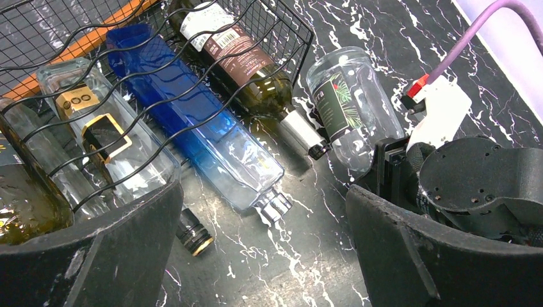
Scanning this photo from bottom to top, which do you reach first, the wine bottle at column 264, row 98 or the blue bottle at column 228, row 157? the blue bottle
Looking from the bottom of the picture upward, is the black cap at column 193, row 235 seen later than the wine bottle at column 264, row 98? no
